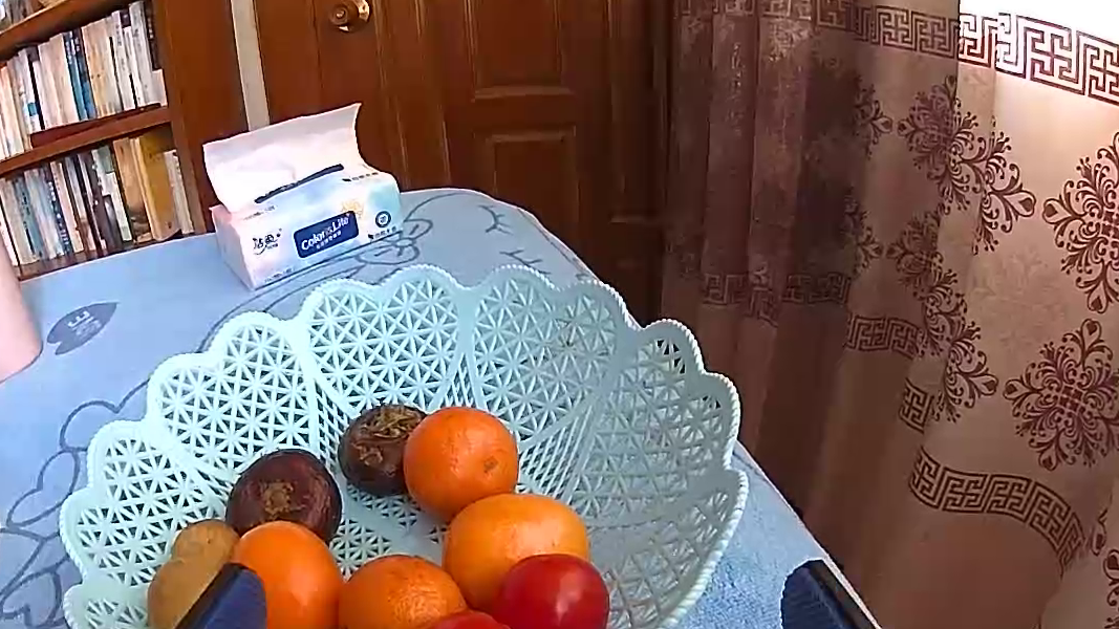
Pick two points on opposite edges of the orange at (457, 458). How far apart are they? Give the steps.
Actual span ≈ 3.9 cm
Endpoints: (405, 482), (511, 434)
Span in pixels = √((511 - 405)² + (482 - 434)²) = 116 px
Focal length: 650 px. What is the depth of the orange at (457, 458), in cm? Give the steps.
Distance from the camera = focal length × actual span / span in pixels = 650 × 3.9 / 116 = 21.9 cm
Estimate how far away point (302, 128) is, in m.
0.424
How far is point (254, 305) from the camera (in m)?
0.390
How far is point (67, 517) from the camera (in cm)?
16.2
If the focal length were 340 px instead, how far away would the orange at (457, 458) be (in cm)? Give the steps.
Distance from the camera = focal length × actual span / span in pixels = 340 × 3.9 / 116 = 11.4 cm
